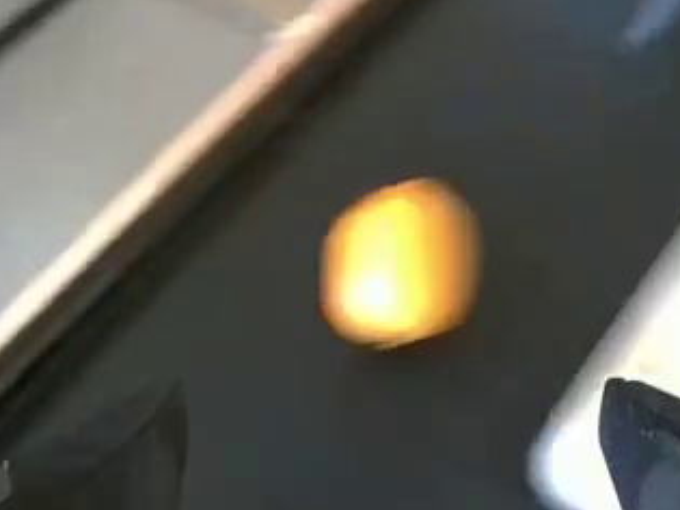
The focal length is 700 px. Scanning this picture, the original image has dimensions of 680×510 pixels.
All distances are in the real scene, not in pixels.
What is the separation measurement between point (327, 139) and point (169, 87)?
114.3cm

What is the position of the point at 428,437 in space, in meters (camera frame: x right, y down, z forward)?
(0.044, 0.091, 0.346)

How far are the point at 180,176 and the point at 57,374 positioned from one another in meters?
0.127

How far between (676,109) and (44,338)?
15.40 inches

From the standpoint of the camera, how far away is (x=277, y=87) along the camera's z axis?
427mm

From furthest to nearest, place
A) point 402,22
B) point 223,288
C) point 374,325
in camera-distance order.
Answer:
point 402,22, point 223,288, point 374,325

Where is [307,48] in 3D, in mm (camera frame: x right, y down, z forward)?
(-20, -127, 439)

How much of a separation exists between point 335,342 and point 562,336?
120 mm

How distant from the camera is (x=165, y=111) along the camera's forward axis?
144.9 centimetres

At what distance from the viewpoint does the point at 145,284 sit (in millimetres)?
385

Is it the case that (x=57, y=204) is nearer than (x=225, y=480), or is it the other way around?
(x=225, y=480)

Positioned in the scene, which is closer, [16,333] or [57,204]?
[16,333]

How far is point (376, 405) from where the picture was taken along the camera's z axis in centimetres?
35.4

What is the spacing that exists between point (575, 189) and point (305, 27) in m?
0.198

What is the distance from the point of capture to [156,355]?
36.7cm

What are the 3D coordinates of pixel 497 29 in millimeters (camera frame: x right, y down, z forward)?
(103, -147, 463)

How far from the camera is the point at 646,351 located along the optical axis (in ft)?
1.040

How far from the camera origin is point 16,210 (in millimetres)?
1352

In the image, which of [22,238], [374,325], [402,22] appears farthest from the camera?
[22,238]

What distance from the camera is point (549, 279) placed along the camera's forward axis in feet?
1.258

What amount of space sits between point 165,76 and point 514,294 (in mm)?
1268

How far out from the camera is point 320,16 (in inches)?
17.93

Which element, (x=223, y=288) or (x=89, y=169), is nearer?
(x=223, y=288)
